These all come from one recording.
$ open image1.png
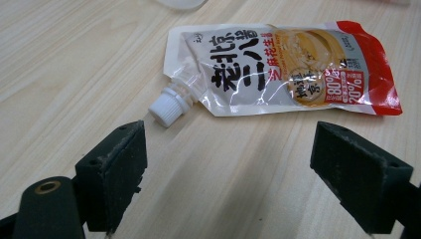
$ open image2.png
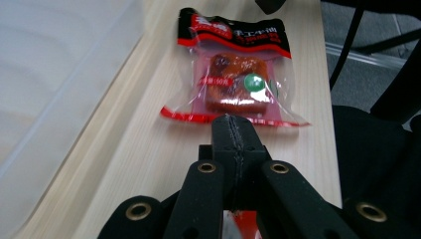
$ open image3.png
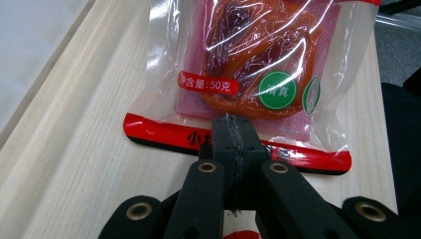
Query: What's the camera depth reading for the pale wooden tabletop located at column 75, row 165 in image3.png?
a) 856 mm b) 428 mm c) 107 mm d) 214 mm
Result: c)
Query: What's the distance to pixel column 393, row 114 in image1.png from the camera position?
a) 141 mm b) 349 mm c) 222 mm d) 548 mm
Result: a)
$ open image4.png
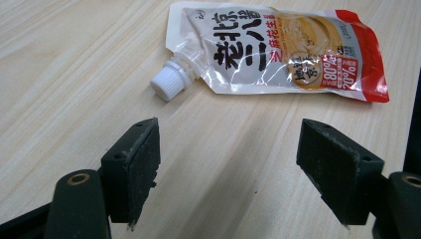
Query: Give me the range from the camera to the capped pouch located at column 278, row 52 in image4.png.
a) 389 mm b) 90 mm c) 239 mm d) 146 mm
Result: d)
